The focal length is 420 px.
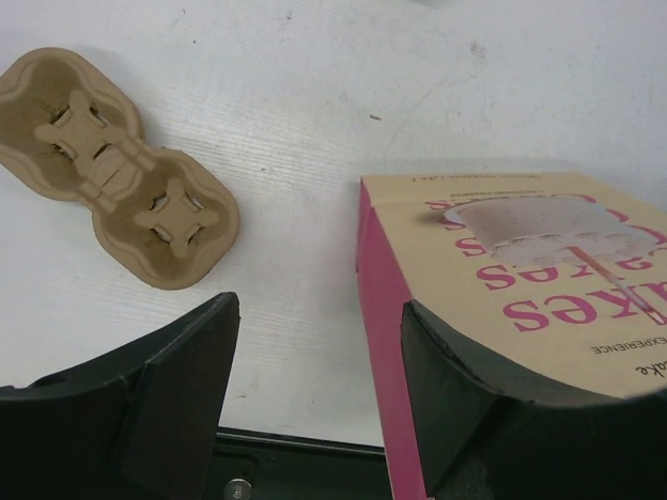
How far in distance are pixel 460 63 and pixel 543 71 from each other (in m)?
0.095

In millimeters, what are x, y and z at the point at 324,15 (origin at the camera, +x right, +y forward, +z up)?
(-9, 405, 225)

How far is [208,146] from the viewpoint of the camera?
1.316 feet

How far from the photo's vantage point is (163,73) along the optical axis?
38.7cm

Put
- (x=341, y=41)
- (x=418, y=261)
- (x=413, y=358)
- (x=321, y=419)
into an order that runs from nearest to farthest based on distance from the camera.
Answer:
1. (x=413, y=358)
2. (x=418, y=261)
3. (x=341, y=41)
4. (x=321, y=419)

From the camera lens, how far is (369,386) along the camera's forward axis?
455 millimetres

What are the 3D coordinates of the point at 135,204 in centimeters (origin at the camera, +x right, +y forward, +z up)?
(-17.1, 36.1, 3.9)

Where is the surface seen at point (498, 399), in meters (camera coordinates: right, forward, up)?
(0.024, 0.062, -0.022)

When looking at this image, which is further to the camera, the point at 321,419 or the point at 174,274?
the point at 321,419

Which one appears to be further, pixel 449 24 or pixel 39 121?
pixel 449 24

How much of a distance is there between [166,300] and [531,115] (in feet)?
1.398

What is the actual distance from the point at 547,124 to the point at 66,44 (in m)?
0.479

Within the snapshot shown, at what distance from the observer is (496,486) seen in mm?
65

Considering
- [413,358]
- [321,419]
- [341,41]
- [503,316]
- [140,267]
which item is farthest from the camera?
[321,419]

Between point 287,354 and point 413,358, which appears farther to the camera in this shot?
point 287,354

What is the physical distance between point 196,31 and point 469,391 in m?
0.416

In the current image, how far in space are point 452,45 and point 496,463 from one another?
44.9 centimetres

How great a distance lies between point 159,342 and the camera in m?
0.097

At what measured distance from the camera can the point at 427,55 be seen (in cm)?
42.5

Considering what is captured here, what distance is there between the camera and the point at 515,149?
1.484 ft

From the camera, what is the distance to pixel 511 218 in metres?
0.291

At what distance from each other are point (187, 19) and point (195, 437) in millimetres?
395

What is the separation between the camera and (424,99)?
430 millimetres
